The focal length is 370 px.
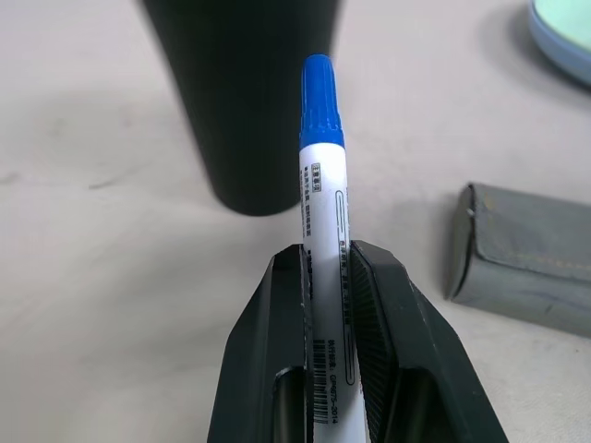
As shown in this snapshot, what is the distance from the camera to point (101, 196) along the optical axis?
0.633 feet

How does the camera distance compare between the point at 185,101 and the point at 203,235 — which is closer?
the point at 185,101

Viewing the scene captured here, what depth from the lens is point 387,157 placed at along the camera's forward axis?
21.4 cm

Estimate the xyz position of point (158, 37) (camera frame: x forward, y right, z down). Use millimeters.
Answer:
(119, -45, -62)

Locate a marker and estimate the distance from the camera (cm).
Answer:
(323,250), 9.3 cm

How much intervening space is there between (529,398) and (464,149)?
139 millimetres

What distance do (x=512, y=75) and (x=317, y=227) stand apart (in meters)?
0.259

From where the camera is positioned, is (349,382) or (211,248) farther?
(211,248)

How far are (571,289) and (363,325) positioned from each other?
10.4cm

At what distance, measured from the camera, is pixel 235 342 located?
6.6 cm

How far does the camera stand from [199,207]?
189 millimetres

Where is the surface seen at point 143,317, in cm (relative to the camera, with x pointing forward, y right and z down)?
(15.1, -6.3, 4.0)

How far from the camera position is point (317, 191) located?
9.7 cm

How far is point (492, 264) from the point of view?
5.38 inches

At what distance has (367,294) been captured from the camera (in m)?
0.075

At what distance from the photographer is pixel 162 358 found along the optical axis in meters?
0.140

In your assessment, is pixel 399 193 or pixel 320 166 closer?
pixel 320 166
